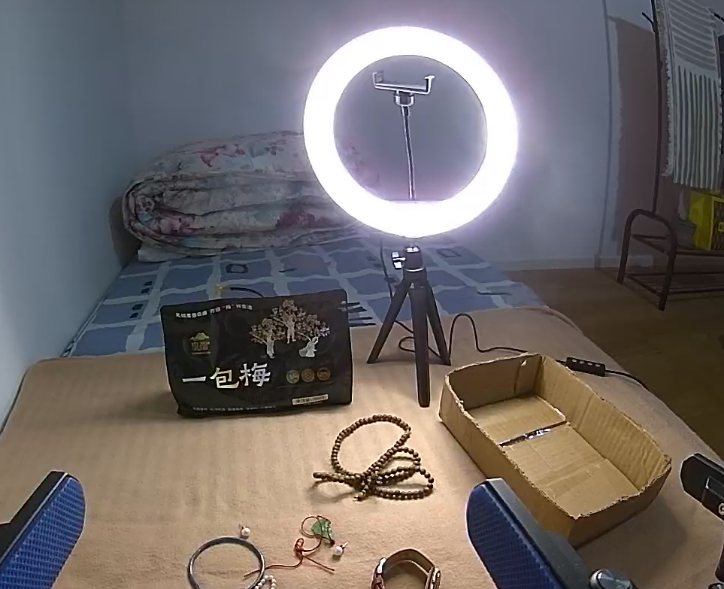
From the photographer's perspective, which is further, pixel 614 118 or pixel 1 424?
pixel 614 118

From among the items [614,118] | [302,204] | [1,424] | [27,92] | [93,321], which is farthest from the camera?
[614,118]

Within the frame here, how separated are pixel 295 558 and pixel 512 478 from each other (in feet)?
0.71

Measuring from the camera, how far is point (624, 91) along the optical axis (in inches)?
77.96

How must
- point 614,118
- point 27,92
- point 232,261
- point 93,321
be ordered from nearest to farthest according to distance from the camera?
point 27,92 → point 93,321 → point 232,261 → point 614,118

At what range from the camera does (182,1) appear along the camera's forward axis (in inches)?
54.48

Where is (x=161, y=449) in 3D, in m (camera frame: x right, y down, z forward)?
(-0.236, 0.183, 0.492)

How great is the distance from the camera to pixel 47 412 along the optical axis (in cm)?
53.1

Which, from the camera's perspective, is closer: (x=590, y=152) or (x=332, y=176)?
(x=332, y=176)

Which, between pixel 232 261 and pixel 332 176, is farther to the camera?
pixel 232 261

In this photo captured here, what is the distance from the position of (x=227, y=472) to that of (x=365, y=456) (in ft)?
0.52

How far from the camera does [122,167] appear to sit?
4.242 ft

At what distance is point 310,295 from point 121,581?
0.38 m

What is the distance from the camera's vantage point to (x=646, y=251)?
90.13 inches

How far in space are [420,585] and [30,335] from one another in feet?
2.31

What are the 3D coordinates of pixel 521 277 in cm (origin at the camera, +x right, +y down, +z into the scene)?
(75.5, -9.0, 210.1)

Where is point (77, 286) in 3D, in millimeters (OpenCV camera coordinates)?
(-612, -30, 875)

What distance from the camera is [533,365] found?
0.60 m

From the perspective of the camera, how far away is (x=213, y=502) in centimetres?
42.3

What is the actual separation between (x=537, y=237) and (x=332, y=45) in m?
1.28

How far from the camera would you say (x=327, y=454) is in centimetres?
50.4

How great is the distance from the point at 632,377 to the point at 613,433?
237 mm

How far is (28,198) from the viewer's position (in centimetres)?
65.9
